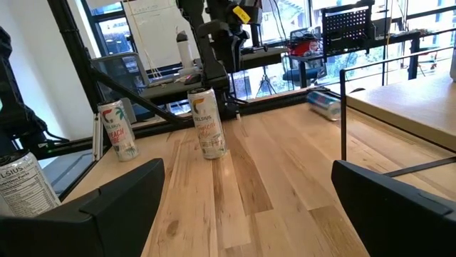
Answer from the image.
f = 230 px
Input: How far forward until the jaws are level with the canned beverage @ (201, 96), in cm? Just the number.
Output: 38.1
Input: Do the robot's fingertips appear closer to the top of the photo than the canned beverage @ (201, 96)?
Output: no
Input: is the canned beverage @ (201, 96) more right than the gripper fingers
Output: no
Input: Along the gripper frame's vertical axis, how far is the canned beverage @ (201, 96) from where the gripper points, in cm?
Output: down by 5.1
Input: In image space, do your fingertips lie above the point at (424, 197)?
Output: yes
